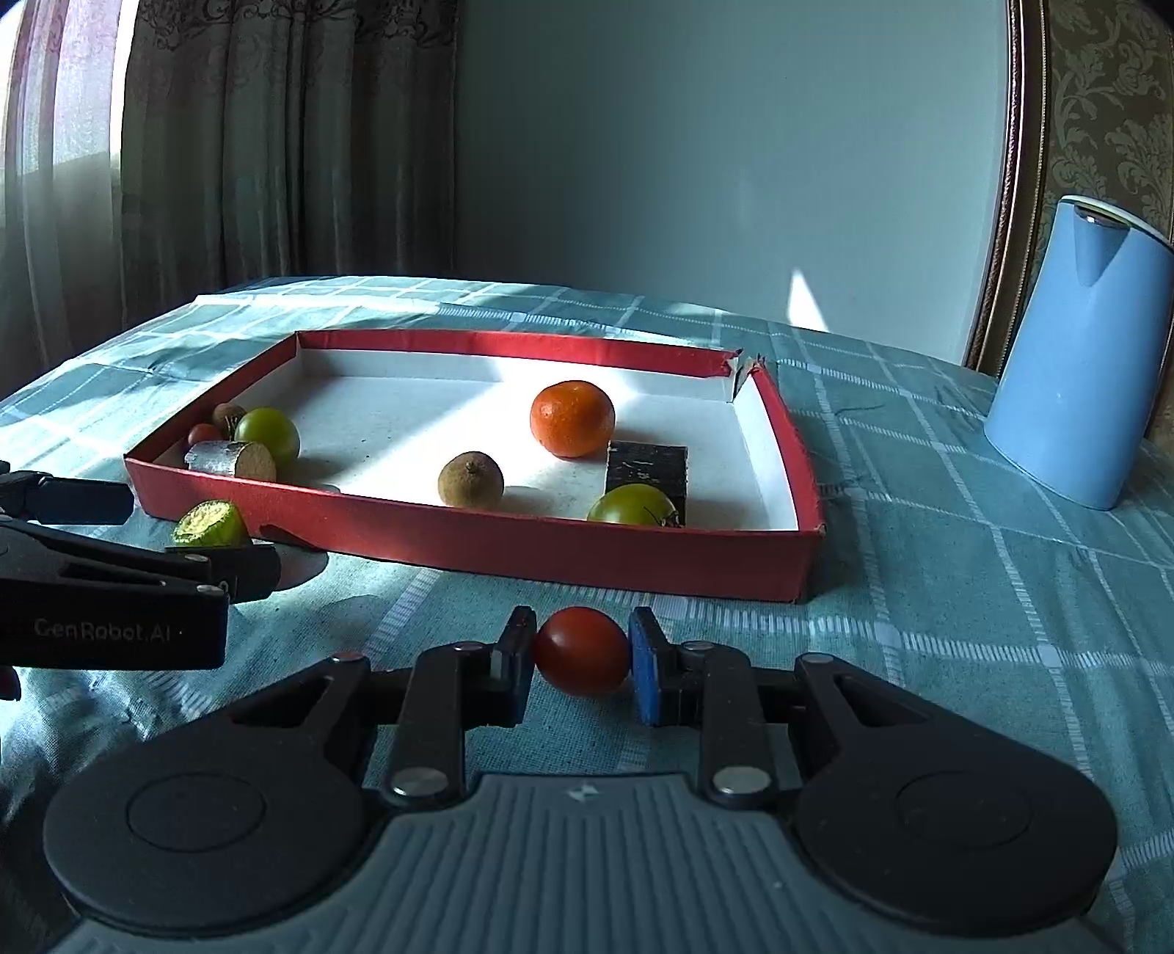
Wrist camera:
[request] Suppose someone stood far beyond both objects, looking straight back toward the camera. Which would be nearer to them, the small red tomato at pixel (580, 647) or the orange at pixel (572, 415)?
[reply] The orange.
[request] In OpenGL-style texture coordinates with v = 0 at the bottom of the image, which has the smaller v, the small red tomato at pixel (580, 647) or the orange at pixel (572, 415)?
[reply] The small red tomato.
